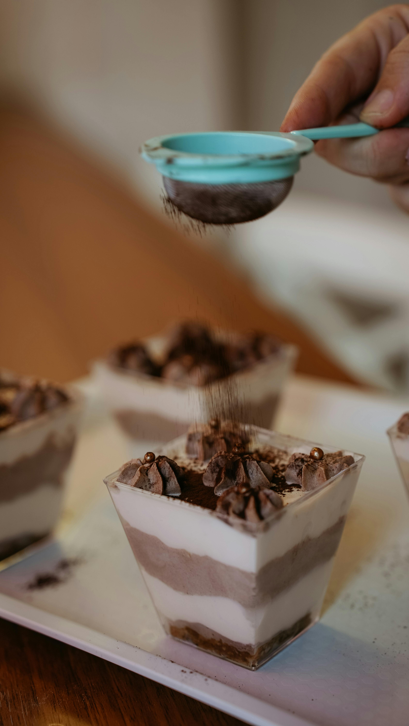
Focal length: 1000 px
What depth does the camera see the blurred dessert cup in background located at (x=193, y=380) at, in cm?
Relative to the camera, the blurred dessert cup in background located at (x=193, y=380) sits at a depth of 42.7 cm.

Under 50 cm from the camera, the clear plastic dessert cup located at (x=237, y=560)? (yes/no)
Yes

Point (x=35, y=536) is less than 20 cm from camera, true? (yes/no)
No

